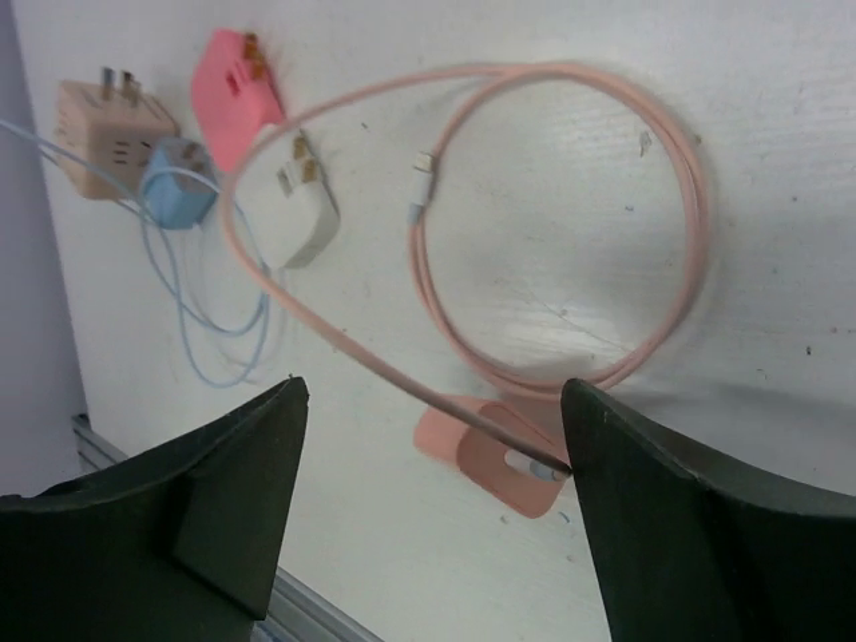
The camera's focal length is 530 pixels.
The gap between the jaw tips and the small flat pink connector at <488, 462> is about 0.045 m.
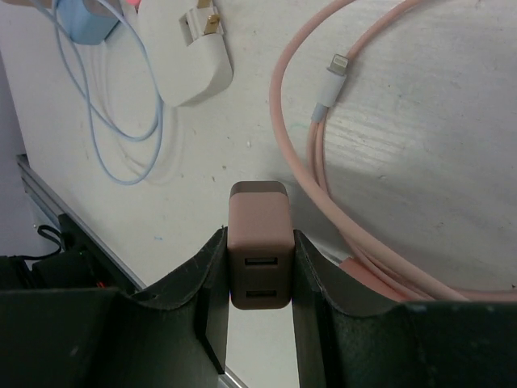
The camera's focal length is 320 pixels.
The gap between the jaw tips and the white connector is about 0.073 m.
